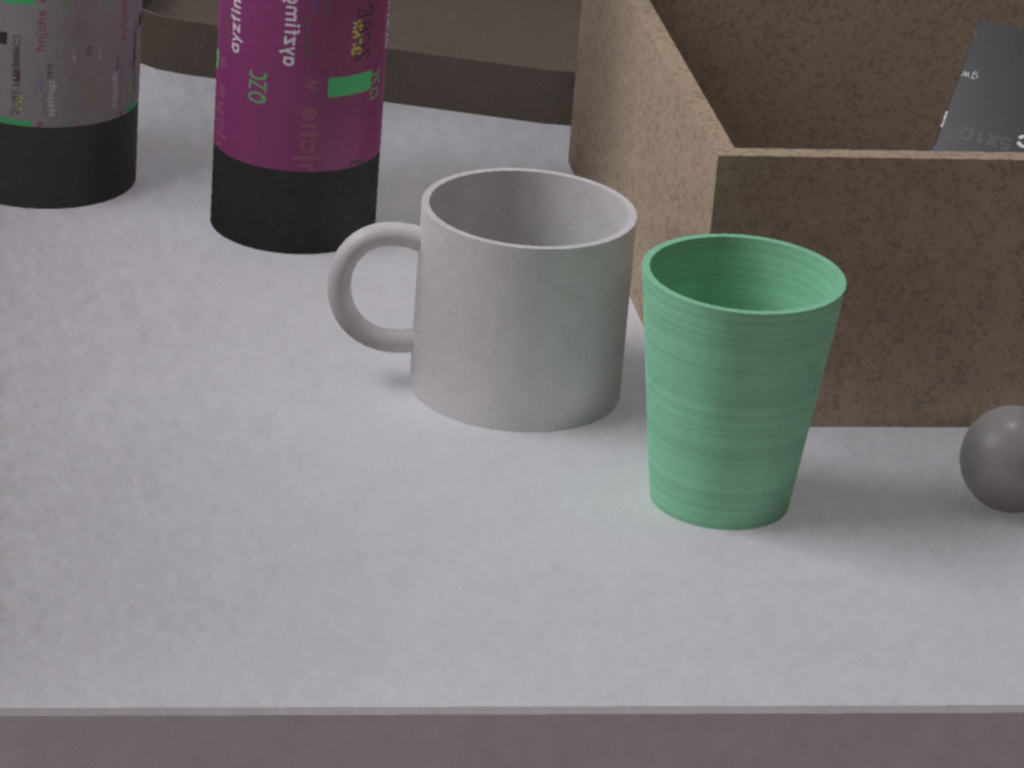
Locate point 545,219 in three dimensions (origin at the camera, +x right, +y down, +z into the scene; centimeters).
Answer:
(1.4, -6.9, 151.9)

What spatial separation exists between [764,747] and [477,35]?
2.316 feet

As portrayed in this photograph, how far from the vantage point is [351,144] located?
5.277ft

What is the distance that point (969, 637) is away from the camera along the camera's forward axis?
1.334 meters

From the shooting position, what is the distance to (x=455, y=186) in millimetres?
1500

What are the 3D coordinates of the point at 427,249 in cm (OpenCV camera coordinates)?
(-3.4, -5.5, 146.2)

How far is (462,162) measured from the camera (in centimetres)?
174.1

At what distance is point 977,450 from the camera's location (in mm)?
1415

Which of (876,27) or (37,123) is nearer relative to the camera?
(37,123)

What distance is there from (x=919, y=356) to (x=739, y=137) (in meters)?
0.292

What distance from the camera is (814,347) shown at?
1370 millimetres

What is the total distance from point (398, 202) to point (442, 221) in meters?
0.237

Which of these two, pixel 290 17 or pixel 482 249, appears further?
pixel 290 17

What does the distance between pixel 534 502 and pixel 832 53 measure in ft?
1.367

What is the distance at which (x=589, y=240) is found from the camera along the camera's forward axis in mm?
1513

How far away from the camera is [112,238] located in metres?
1.621

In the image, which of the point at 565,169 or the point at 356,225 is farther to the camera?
the point at 565,169
